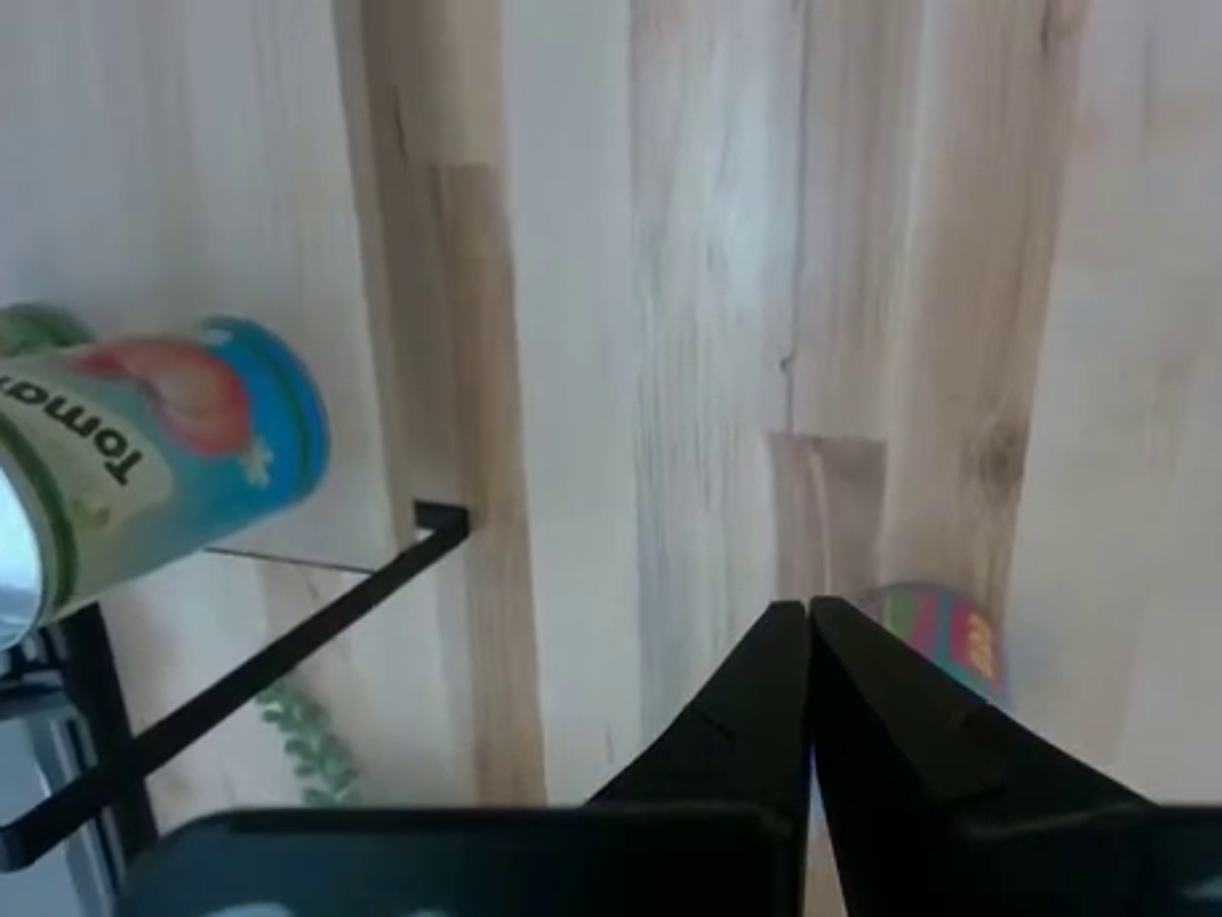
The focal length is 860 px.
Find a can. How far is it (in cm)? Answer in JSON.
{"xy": [67, 463], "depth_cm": 20.0}
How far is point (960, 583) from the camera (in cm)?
29.1
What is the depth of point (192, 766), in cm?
42.0
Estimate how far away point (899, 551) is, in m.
0.293
